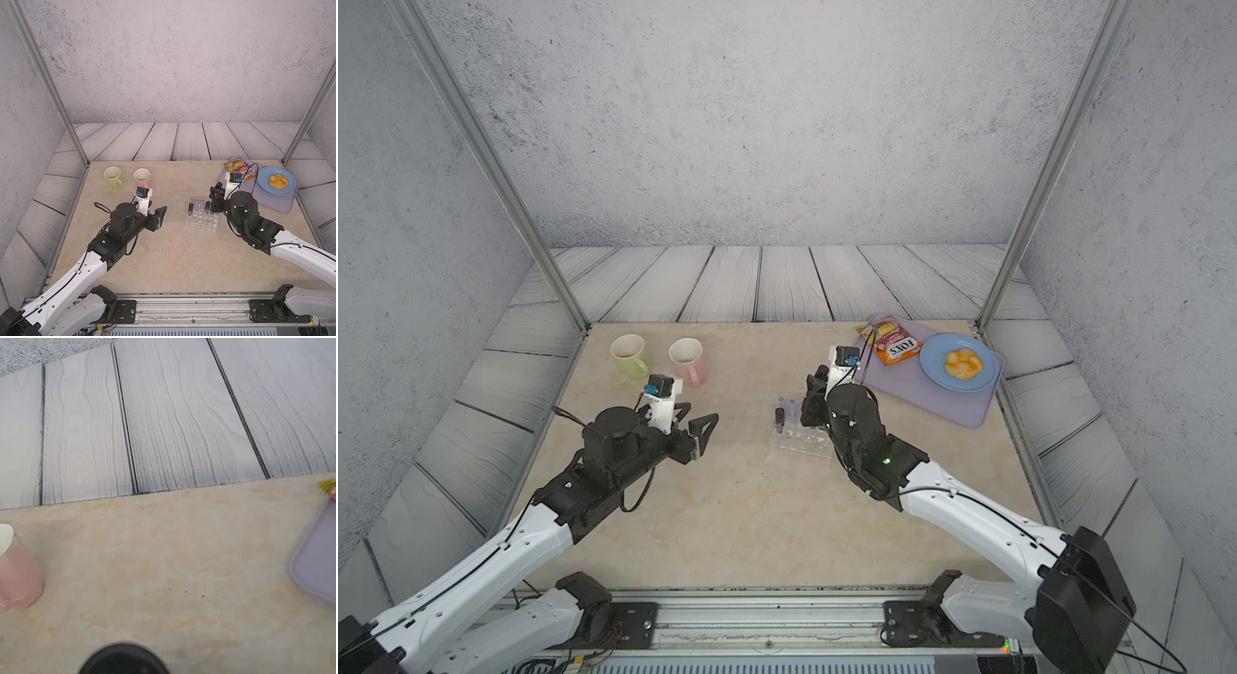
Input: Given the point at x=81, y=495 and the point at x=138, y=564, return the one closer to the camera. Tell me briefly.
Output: the point at x=138, y=564
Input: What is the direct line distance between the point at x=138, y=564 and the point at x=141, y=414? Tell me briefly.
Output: Somewhere around 22.7cm.
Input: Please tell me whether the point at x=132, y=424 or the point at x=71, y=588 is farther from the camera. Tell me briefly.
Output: Looks like the point at x=132, y=424.
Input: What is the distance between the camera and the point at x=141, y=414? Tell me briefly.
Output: Estimated at 51.3cm.
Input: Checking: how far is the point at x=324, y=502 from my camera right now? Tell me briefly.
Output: Approximately 46.5cm.
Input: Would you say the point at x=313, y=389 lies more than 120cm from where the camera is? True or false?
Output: False
